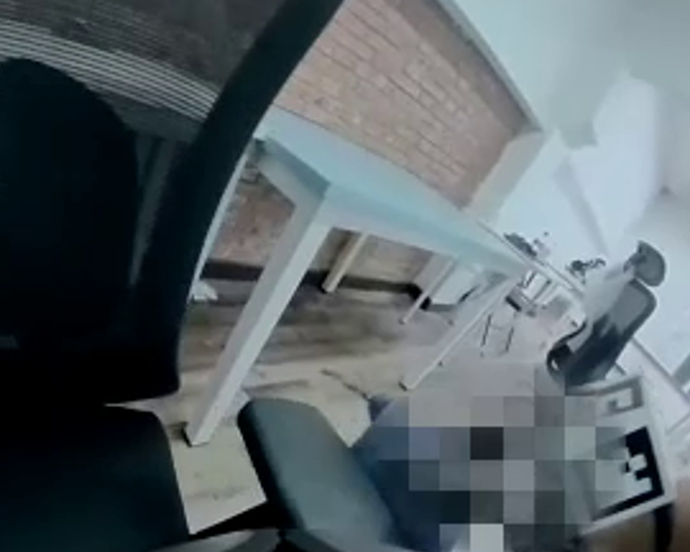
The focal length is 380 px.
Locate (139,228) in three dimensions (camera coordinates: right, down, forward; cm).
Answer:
(-16.5, -4.3, 28.9)

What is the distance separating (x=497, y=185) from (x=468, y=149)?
1.329 feet

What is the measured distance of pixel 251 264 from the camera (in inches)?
67.01

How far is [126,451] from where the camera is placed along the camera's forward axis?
1.118 ft

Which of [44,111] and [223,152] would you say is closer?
[44,111]

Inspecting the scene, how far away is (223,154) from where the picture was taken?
1.020 feet

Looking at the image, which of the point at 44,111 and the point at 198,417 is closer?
the point at 44,111

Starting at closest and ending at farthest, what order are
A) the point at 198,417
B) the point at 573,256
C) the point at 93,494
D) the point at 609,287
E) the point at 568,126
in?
the point at 93,494
the point at 198,417
the point at 609,287
the point at 568,126
the point at 573,256

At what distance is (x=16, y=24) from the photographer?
0.191 metres

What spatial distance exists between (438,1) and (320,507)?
175.4 cm

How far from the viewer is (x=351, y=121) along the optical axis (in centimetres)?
158.6

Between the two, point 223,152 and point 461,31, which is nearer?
point 223,152

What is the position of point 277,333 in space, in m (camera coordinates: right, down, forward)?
(-0.269, 0.231, 1.526)

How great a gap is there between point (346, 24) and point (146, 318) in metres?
1.348

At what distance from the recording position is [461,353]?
8.241ft

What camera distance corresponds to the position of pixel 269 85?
0.312 metres

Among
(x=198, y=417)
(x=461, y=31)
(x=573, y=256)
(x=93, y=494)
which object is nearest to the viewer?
(x=93, y=494)

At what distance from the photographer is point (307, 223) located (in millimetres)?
641

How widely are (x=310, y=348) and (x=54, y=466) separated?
130.7cm

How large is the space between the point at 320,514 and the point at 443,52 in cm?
186.5

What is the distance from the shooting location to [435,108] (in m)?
1.835

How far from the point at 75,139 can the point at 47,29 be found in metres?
0.083

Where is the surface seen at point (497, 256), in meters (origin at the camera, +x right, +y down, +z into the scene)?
(0.477, -0.067, 1.221)
